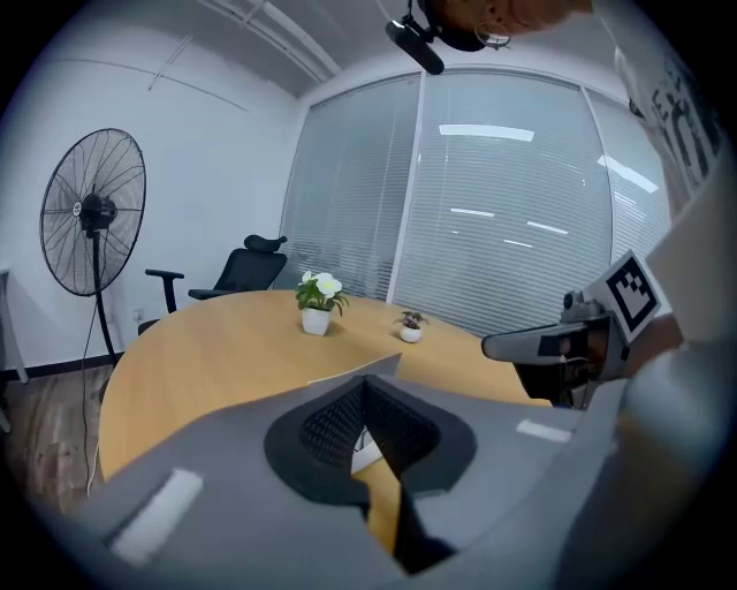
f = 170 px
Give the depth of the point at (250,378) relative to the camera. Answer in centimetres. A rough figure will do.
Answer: ~22 cm
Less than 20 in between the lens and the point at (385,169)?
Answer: no
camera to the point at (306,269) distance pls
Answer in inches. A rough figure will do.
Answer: ~50 in
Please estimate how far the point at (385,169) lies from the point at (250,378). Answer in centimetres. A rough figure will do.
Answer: ~116 cm
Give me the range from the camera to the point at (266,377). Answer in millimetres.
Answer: ~238 mm
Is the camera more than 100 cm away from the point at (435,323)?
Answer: no
